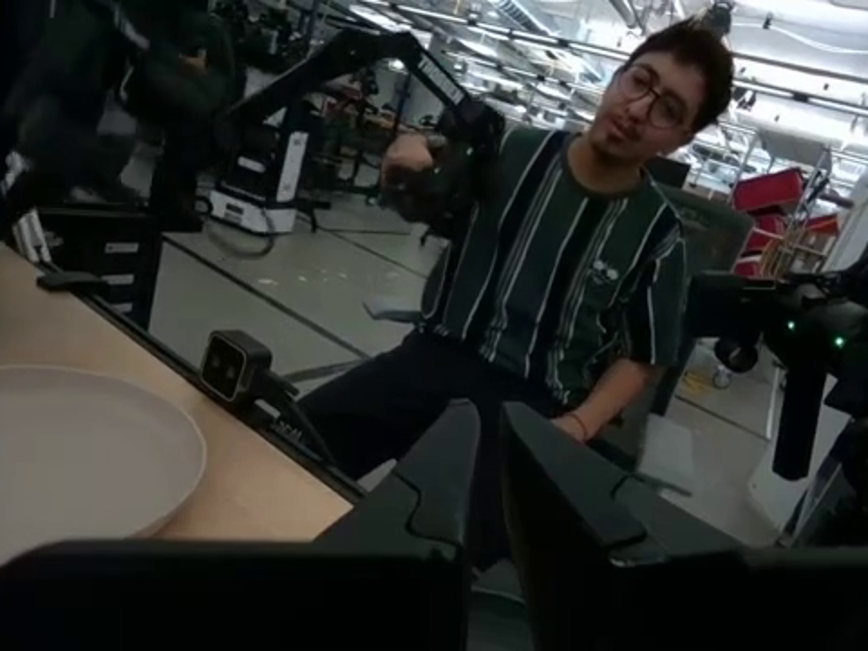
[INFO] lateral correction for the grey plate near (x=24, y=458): left
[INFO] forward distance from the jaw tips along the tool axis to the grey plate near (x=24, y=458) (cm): 19.9
